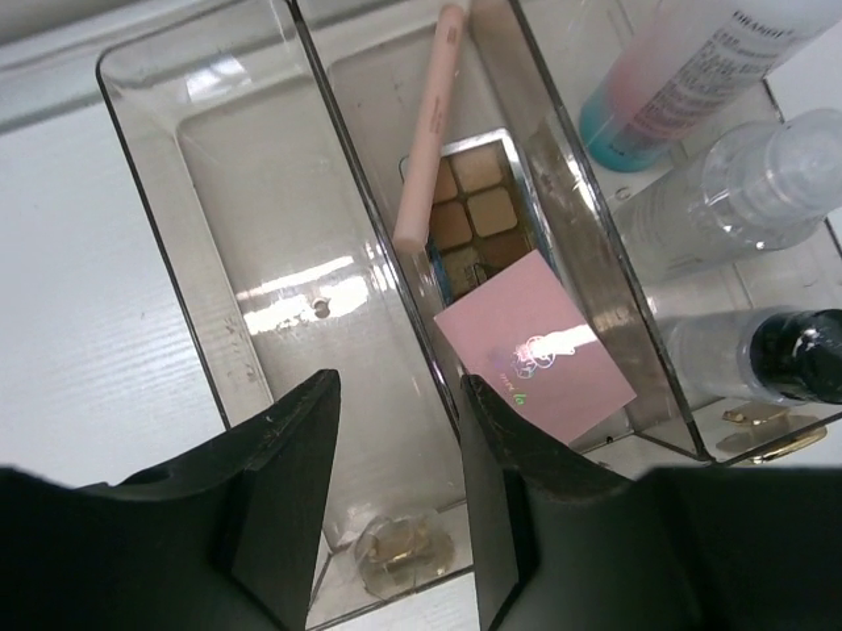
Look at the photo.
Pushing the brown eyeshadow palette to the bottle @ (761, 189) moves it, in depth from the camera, closer
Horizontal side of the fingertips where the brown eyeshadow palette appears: right
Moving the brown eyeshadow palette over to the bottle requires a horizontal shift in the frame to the right.
